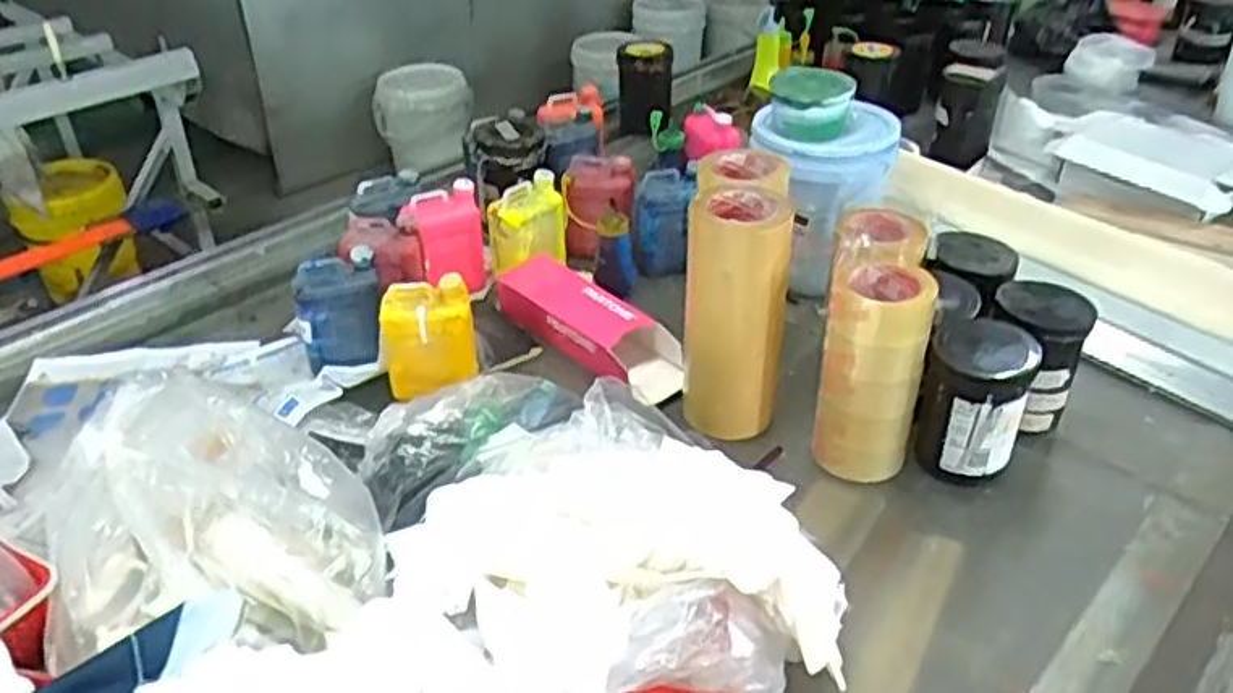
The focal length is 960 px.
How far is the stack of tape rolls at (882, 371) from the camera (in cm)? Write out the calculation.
Edges: (891, 261), (847, 482)
True size ≈ 25.5 cm
Apparent size = √((891 − 847)² + (482 − 261)²) = 225 px
Depth = focal length × true size / apparent size = 960 × 25.5 / 225 = 108.8 cm
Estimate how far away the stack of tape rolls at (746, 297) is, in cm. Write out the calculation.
Edges: (744, 184), (729, 441)
True size ≈ 30.6 cm
Apparent size = √((744 − 729)² + (441 − 184)²) = 257 px
Depth = focal length × true size / apparent size = 960 × 30.6 / 257 = 114.3 cm
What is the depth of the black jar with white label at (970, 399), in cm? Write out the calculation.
Edges: (998, 320), (948, 480)
True size ≈ 19.3 cm
Apparent size = √((998 − 948)² + (480 − 320)²) = 168 px
Depth = focal length × true size / apparent size = 960 × 19.3 / 168 = 110.3 cm
